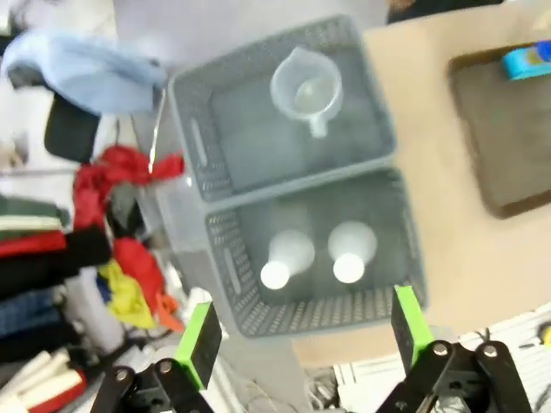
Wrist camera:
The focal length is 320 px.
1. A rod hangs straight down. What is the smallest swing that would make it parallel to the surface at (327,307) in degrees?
2°
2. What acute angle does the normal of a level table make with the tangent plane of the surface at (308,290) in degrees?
89°
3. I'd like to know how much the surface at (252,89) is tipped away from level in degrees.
2°
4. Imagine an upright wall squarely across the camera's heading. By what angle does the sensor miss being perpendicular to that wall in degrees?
17°
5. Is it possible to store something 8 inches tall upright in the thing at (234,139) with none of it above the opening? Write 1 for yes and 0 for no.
0
